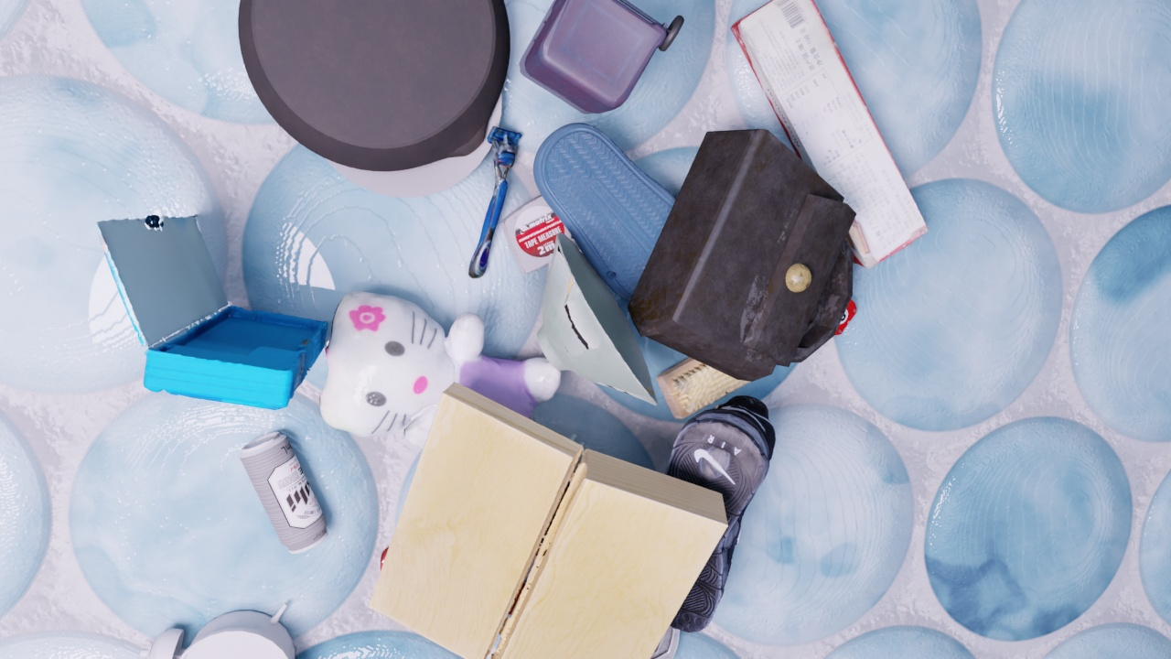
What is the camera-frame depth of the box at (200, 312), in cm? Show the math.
Edges: (97, 223), (299, 385)
Real span across the view ≈ 19.7 cm
Span in pixels = √((299 − 97)² + (385 − 223)²) = 259 px
Focal length ≈ 840 px
Depth = focal length × real span ÷ span in pixels = 840 × 19.7 ÷ 259 = 63.9 cm
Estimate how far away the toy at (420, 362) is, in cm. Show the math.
Edges: (328, 342), (555, 393)
Real span across the view ≈ 21.1 cm
Span in pixels = √((555 − 328)² + (393 − 342)²) = 233 px
Depth = focal length × real span ÷ span in pixels = 840 × 21.1 ÷ 233 = 76.1 cm
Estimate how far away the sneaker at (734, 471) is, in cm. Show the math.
Edges: (757, 398), (672, 627)
Real span across the view ≈ 23.8 cm
Span in pixels = √((757 − 672)² + (627 − 398)²) = 244 px
Depth = focal length × real span ÷ span in pixels = 840 × 23.8 ÷ 244 = 81.9 cm
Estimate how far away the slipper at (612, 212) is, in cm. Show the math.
Edges: (542, 143), (651, 253)
Real span across the view ≈ 14.4 cm
Span in pixels = √((651 − 542)² + (253 − 143)²) = 155 px
Depth = focal length × real span ÷ span in pixels = 840 × 14.4 ÷ 155 = 78.0 cm
